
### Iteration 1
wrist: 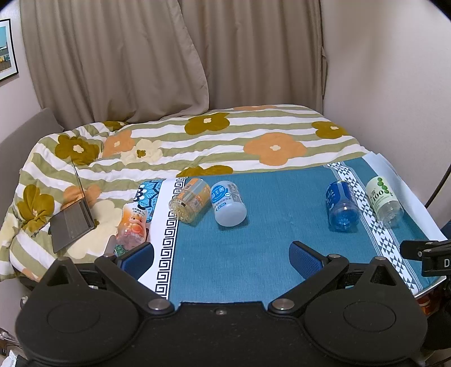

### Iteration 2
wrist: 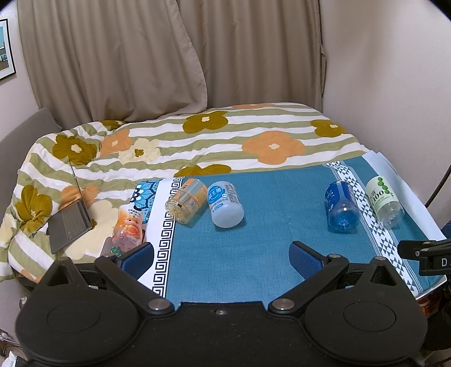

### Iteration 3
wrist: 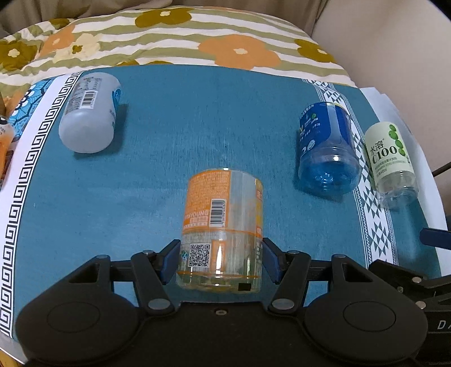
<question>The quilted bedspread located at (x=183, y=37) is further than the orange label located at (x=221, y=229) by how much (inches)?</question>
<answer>19.6 in.</answer>
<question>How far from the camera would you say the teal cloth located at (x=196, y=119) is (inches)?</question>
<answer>9.1 in.</answer>
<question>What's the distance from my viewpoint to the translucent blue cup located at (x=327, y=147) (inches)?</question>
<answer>6.7 in.</answer>
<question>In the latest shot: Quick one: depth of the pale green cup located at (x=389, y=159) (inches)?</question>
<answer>7.7 in.</answer>
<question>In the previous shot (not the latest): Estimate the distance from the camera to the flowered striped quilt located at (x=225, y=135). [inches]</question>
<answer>41.1 in.</answer>
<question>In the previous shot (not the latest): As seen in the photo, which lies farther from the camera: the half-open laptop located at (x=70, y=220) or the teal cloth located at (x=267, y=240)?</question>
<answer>The half-open laptop.</answer>
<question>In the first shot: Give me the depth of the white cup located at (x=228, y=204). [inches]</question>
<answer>14.9 in.</answer>
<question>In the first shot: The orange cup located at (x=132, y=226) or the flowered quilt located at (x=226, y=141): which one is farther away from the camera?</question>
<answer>The flowered quilt.</answer>
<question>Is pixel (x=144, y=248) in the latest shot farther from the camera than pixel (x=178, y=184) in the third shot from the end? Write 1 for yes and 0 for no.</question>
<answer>0</answer>
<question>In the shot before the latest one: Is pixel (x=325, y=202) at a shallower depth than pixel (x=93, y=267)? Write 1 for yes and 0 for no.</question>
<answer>0</answer>
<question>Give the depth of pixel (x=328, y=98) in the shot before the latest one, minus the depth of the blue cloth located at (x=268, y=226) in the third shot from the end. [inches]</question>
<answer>34.1 in.</answer>
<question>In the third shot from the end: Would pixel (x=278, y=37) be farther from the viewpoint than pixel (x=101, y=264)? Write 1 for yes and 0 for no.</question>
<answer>1</answer>
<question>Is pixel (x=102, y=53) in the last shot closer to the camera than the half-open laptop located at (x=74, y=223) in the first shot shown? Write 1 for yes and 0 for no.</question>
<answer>1</answer>
